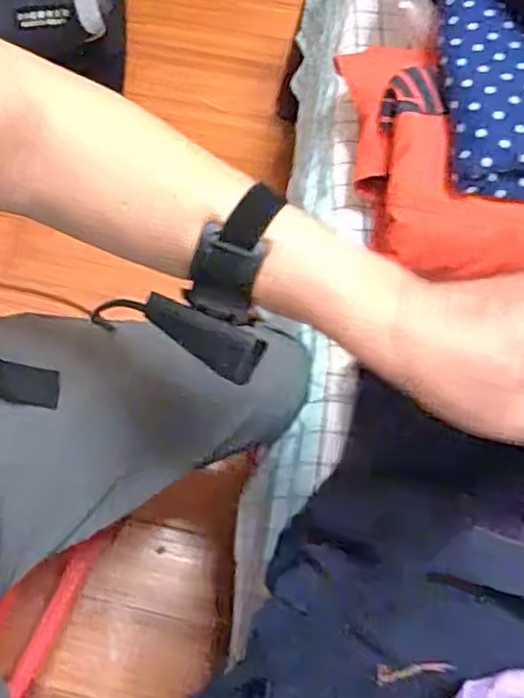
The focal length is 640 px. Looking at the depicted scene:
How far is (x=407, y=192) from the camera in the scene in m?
0.617

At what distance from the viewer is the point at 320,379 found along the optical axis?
66.2 cm

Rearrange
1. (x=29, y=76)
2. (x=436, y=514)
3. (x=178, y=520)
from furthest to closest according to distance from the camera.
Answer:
(x=178, y=520), (x=436, y=514), (x=29, y=76)

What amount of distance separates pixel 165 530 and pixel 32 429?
0.596m

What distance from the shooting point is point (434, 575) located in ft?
1.966

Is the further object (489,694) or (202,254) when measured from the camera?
(489,694)

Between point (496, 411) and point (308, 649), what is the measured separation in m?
0.314

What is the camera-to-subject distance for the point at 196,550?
42.63 inches

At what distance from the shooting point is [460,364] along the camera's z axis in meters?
0.323

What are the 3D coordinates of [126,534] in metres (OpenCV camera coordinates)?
(-0.226, 0.281, 1.067)

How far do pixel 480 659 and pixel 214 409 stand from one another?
276 millimetres

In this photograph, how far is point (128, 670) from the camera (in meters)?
1.022

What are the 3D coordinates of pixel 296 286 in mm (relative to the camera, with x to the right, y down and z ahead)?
(15, -35, 339)

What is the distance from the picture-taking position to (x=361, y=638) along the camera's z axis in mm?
578

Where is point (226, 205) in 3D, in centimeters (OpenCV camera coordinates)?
(-2.1, -7.7, 33.3)

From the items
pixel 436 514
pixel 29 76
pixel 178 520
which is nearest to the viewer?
pixel 29 76

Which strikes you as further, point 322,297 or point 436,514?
point 436,514

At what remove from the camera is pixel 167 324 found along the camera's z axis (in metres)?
0.372

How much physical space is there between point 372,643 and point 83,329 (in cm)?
34.4

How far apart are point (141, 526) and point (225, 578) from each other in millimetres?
148

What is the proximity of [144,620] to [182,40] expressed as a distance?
45.60 inches

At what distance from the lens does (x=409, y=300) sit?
336mm

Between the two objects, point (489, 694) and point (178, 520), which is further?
point (178, 520)
